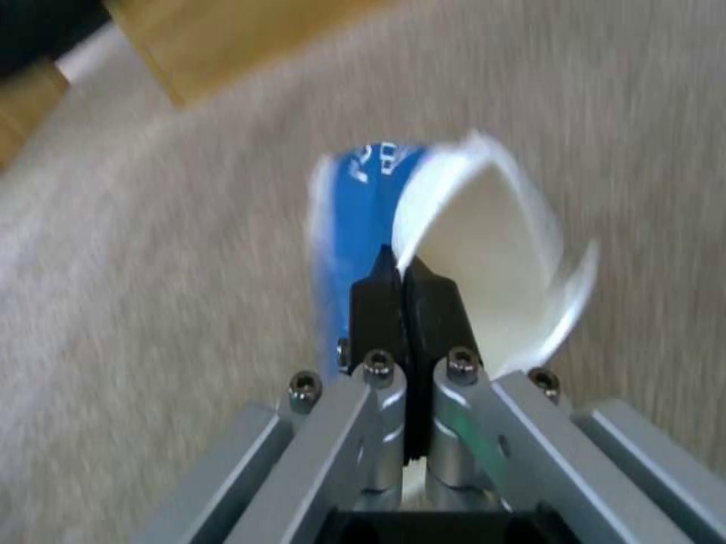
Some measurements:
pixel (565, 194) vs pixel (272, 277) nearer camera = Pixel (565, 194)
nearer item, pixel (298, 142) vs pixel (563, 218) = Pixel (563, 218)
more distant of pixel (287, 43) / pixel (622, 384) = Pixel (287, 43)
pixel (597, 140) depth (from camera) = 0.219m
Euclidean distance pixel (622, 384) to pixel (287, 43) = 0.417m
